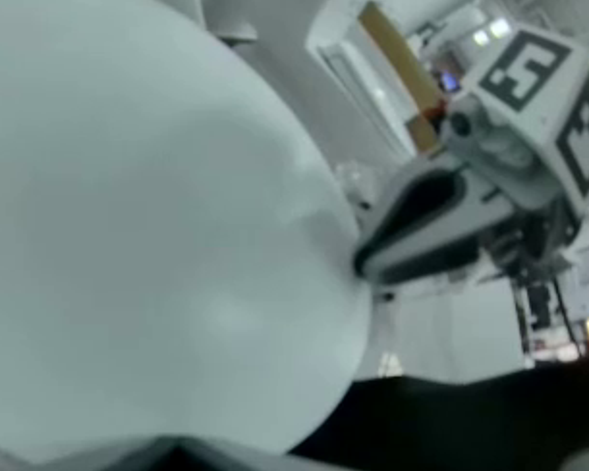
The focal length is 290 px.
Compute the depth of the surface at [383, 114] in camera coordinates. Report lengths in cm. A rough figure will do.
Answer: 90
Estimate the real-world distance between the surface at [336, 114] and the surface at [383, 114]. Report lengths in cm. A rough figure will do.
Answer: 14
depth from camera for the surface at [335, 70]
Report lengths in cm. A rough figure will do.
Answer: 89
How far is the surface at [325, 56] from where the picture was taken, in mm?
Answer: 889
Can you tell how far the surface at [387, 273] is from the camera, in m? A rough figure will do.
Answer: 0.19
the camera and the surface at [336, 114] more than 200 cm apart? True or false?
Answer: False.
